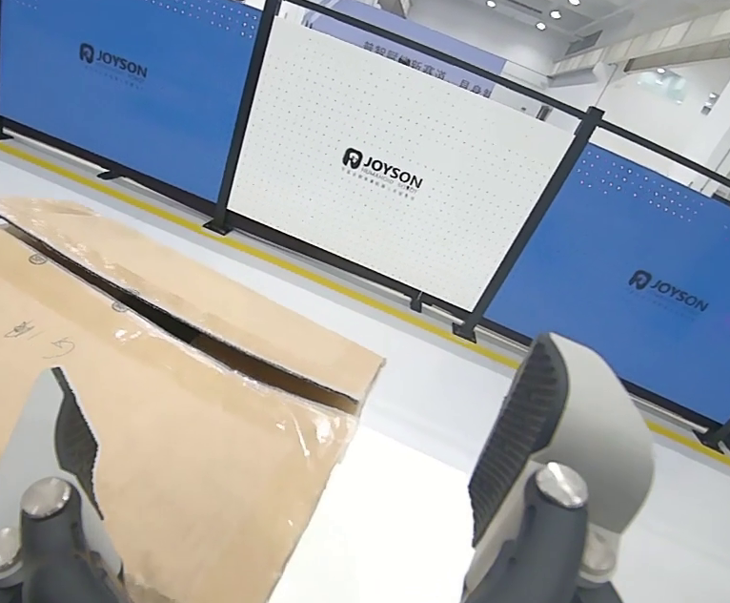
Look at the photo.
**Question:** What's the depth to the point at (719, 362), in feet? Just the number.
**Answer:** 7.9

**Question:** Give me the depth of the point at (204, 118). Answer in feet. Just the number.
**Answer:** 7.5

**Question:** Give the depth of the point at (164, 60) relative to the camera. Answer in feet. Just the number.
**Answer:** 7.2

